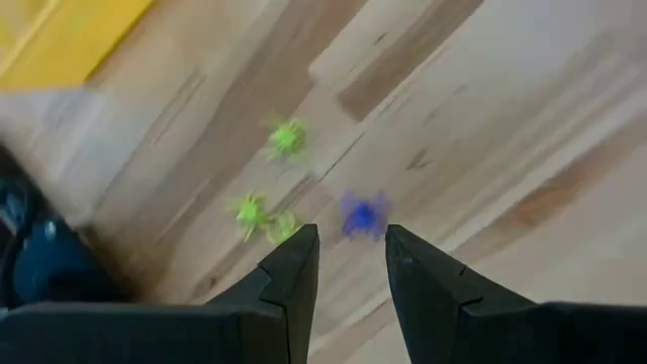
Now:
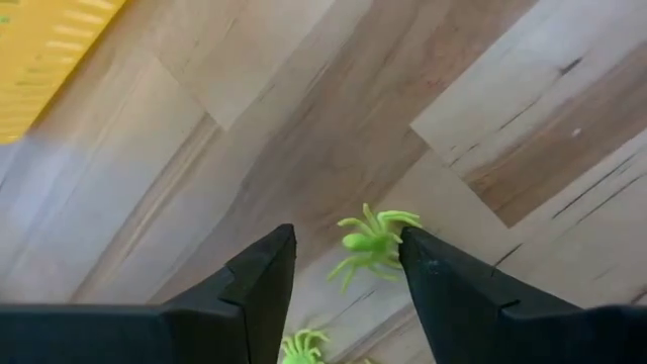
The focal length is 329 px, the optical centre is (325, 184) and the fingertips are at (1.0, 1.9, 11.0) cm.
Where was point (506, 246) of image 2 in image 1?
[355, 135]
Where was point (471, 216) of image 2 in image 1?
[337, 120]
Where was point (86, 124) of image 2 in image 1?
[121, 77]
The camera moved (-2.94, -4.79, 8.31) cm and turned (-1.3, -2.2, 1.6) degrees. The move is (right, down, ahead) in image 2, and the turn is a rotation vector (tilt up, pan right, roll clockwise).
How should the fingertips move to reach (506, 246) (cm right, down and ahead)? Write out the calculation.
Match in image 1: (355, 135)
Lens distortion: small
Corrected for the turn = (355, 135) rotated by (1.3, 2.2, -1.6) degrees = (366, 126)
Shift in x = 366 - 506 = -140 px
Pixels from centre = 366 - 325 = 41 px
Depth = (focal length * move right - pixels from centre * move ahead) / shift = (329 * (-2.94) - 41 * 8.31) / (-140) = (-967.26 - 340.71) / (-140) = -1307.97 / (-140) = 9.3 cm
Right of the camera = (x - centre x) * depth / focal length = (506 - 325) * 9.3 / 329 = 5.1 cm
Down from the camera = (y - centre y) * depth / focal length = (246 - 184) * 9.3 / 329 = 1.8 cm
Offset = (right, down, depth) - fingertips = (5.1, 1.8, 9.3) - (1.0, 1.9, 11.0) = (4.1, -0.1, -1.7) cm
If I closed now, would that point be between the fingertips? maybe
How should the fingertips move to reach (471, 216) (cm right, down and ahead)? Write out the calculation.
Match in image 1: (337, 120)
Lens distortion: small
Corrected for the turn = (337, 120) rotated by (1.3, 2.2, -1.6) degrees = (348, 112)
Shift in x = 348 - 471 = -123 px
Pixels from centre = 348 - 325 = 23 px
Depth = (focal length * move right - pixels from centre * move ahead) / shift = (329 * (-2.94) - 23 * 8.31) / (-123) = (-967.26 - 191.13) / (-123) = -1158.39 / (-123) = 9.4 cm
Right of the camera = (x - centre x) * depth / focal length = (471 - 325) * 9.4 / 329 = 4.2 cm
Down from the camera = (y - centre y) * depth / focal length = (216 - 184) * 9.4 / 329 = 0.9 cm
Offset = (right, down, depth) - fingertips = (4.2, 0.9, 9.4) - (1.0, 1.9, 11.0) = (3.2, -1.0, -1.6) cm
If I closed now, would that point be between the fingertips? maybe
